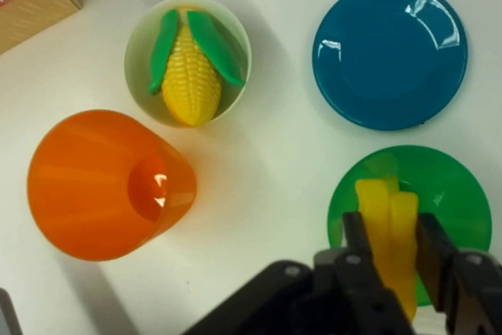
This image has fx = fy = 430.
The span of the blue lid from edge to edge is 9.7 cm.
The green cup at (x=457, y=191) and the blue lid differ in depth, and the closer of them is the green cup.
The orange cup at (x=91, y=174) has a depth from the camera of 25.8 cm.
